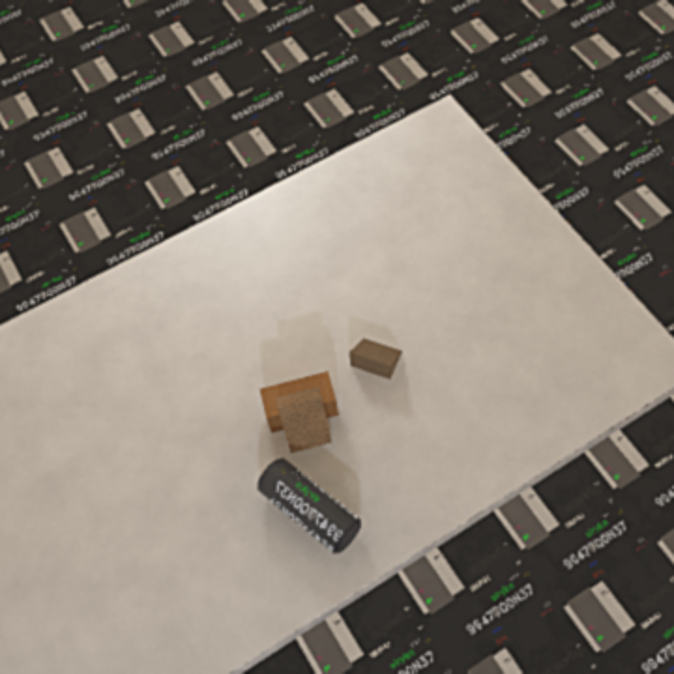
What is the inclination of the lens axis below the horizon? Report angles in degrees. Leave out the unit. 61
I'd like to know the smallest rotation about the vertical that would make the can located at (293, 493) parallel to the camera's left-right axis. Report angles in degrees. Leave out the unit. 41
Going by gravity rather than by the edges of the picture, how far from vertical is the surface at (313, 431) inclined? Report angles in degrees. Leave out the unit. 22
